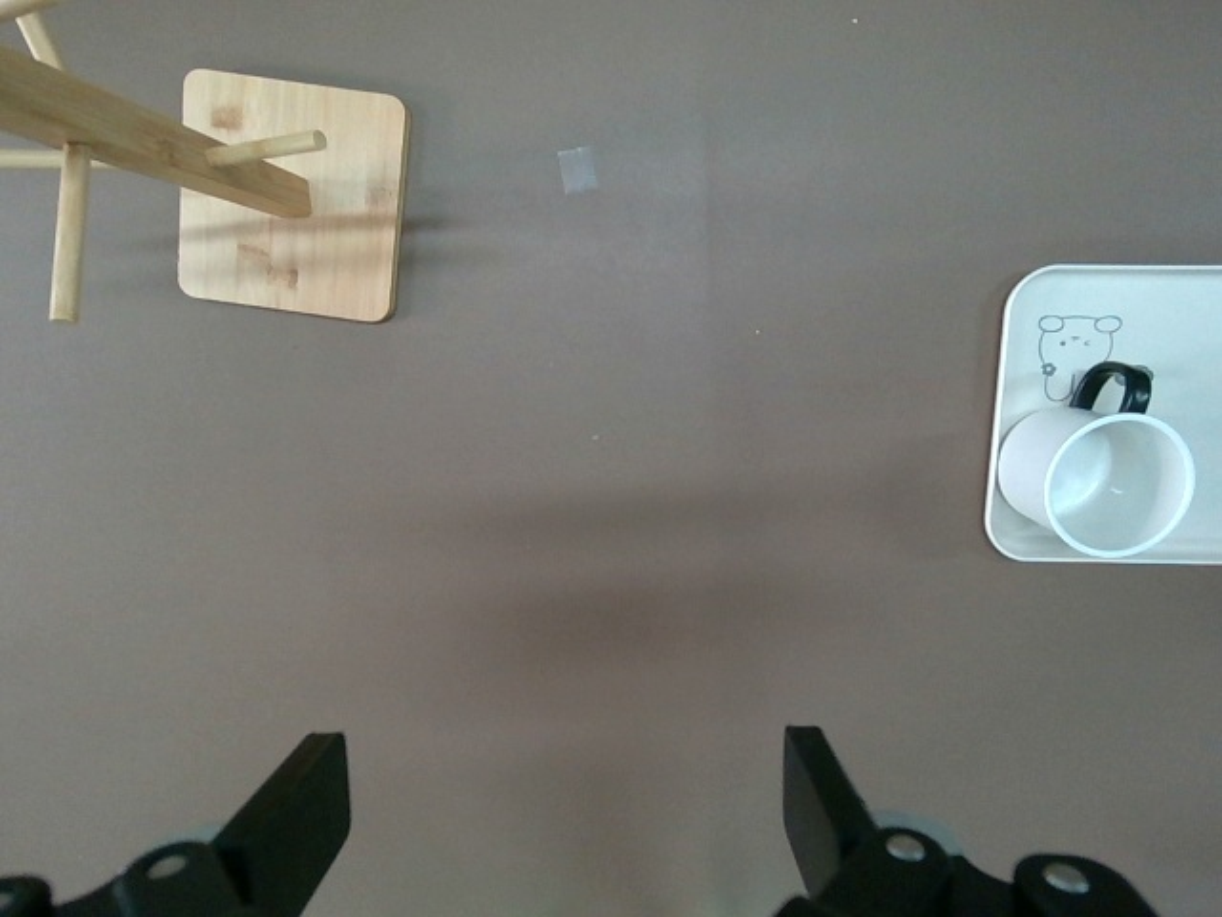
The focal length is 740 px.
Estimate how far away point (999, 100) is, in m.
0.513
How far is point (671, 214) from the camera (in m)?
0.535
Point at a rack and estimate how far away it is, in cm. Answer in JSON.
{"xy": [289, 191], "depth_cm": 50.9}
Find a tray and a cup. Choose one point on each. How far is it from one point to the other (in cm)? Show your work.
Tray: pixel (1146, 316), depth: about 53.4 cm
Cup: pixel (1098, 488), depth: about 55.9 cm
Offset across the image: about 12.7 cm
Depth offset = 55.9 - 53.4 = 2.5 cm
Distance = sqrt(offset across the image^2 + depth offset^2) = sqrt(12.7^2 + 2.5^2) = 12.9 cm
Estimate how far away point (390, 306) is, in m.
0.547
